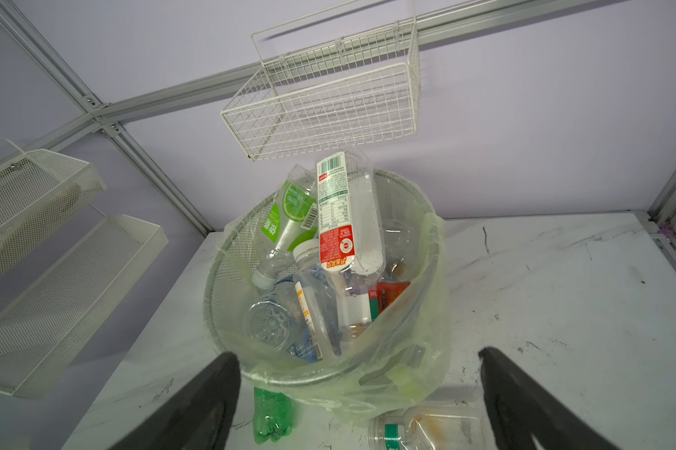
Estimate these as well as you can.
Prompt: Picture a shutter sliding up over the image from the bottom. Which gets covered first: the green bottle located at <274, 416> or the white cap located at <311, 244>?
Response: The green bottle

Prompt: With y measured downward from the top of the image, whose center has the higher y number, the white cap located at <311, 244> or the green bottle located at <274, 416>?
Response: The green bottle

